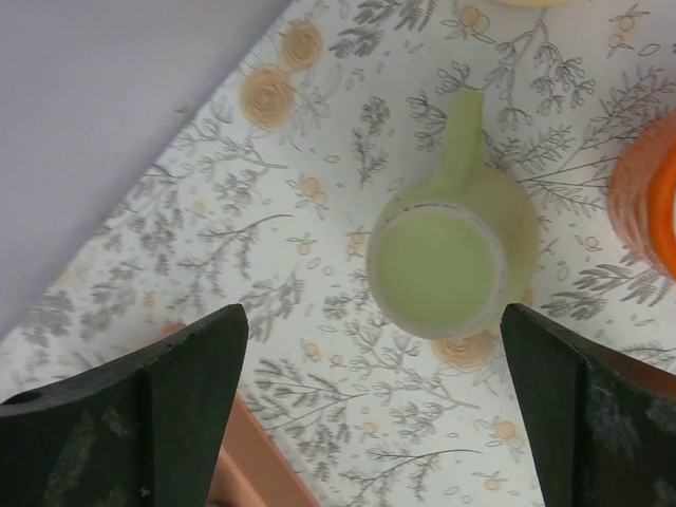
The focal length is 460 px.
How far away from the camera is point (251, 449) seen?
34.6cm

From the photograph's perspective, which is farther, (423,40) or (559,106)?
(423,40)

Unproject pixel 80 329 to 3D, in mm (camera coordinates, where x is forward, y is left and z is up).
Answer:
(423, 227, -67)

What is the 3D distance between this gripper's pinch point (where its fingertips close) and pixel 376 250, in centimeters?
4.4

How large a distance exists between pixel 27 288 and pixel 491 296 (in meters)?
0.417

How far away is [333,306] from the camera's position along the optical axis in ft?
1.039

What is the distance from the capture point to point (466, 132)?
7.44 inches

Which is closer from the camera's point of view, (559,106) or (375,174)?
(559,106)

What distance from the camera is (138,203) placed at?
1.210ft

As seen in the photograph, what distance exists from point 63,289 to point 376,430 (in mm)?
302

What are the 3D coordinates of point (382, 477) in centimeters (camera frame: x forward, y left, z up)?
(32.7, -3.3, -16.3)

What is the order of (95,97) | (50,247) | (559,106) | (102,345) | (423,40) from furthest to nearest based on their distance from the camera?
(102,345)
(50,247)
(95,97)
(423,40)
(559,106)

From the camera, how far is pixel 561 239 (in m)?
0.249

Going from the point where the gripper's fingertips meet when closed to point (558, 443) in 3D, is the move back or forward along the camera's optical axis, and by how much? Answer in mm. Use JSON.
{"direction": "back", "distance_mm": 47}

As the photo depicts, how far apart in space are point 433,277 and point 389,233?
25 millimetres

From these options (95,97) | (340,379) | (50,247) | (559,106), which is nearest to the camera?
(559,106)

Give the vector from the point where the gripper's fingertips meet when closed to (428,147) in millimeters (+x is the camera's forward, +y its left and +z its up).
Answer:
(121, -42, 83)

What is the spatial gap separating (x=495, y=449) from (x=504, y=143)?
19.4 cm

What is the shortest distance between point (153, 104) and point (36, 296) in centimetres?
24.0

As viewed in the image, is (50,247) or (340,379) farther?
(50,247)

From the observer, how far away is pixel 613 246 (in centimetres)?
23.9

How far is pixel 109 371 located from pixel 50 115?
0.238 meters

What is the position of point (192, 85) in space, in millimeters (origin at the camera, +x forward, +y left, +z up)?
(315, 96, 113)

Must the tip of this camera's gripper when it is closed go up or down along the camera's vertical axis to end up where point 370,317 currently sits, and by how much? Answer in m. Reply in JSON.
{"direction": "down", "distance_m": 0.023}

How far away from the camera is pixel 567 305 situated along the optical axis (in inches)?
10.01

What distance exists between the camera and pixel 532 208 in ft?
0.819

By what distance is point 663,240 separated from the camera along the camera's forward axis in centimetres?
16.0
